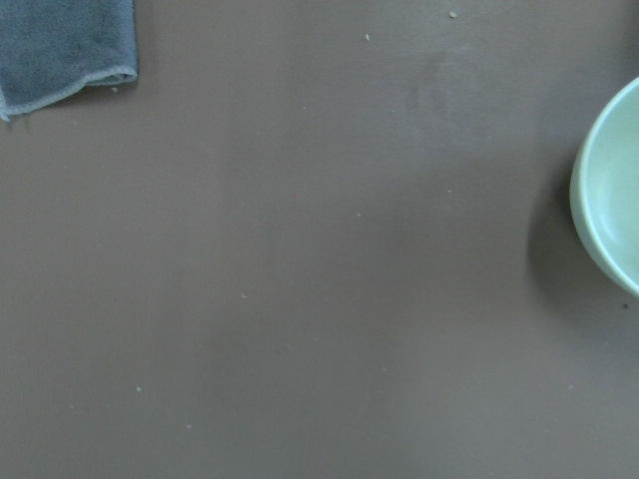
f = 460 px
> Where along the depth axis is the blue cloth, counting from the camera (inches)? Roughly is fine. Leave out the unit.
13
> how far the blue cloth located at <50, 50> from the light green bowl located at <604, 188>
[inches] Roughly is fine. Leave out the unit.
15
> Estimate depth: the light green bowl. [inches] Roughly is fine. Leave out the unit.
11
